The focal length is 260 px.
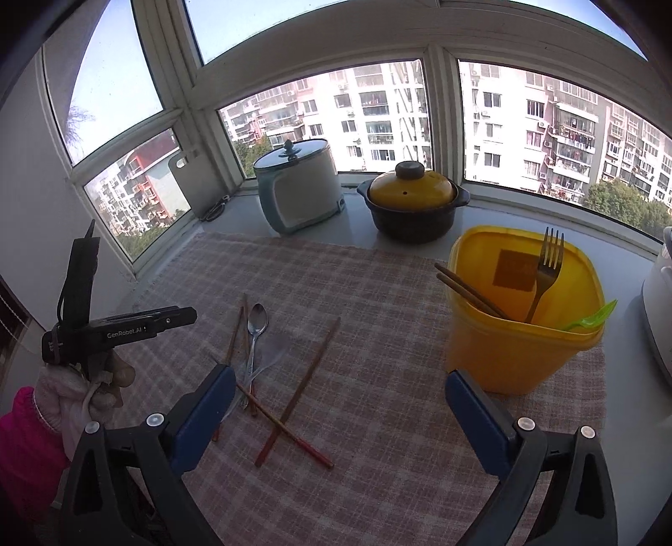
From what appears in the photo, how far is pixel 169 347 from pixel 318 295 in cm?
29.1

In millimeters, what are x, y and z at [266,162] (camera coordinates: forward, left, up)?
(471, 147, 268)

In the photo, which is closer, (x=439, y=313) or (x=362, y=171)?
(x=439, y=313)

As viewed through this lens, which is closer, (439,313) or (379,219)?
(439,313)

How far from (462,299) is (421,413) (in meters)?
0.148

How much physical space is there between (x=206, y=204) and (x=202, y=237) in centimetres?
18.8

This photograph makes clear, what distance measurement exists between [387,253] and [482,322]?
0.286 meters

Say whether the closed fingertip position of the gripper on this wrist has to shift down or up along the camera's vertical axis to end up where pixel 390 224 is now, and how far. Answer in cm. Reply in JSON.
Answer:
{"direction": "up", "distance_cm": 14.7}

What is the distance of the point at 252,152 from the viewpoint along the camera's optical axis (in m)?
0.713

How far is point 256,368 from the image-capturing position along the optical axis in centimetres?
32.6

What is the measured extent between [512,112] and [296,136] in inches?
21.38

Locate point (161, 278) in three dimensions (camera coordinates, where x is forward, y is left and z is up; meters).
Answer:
(0.553, 0.454, 0.035)

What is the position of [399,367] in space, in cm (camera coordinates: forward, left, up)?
(28.8, -7.1, -8.8)

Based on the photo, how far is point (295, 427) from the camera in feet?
0.865

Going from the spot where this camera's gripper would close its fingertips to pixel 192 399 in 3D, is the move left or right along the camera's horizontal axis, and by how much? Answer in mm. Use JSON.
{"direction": "left", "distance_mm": 53}

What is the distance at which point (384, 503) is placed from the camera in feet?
0.613

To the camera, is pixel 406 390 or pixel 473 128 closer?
pixel 406 390

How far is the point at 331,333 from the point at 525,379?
24.1cm

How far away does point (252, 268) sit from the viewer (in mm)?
477

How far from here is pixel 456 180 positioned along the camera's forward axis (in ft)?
1.572

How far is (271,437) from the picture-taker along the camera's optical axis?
0.837ft

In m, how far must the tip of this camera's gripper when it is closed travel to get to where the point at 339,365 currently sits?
0.185

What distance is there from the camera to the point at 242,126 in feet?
2.100

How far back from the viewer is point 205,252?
57.3 centimetres

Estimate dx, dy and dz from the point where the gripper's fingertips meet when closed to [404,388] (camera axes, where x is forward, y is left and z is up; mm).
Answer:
(140, -72, -70)

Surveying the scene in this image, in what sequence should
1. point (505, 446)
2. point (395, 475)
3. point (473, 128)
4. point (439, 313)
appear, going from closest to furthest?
point (505, 446) < point (395, 475) < point (439, 313) < point (473, 128)

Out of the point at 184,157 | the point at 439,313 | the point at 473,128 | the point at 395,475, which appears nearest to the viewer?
the point at 395,475
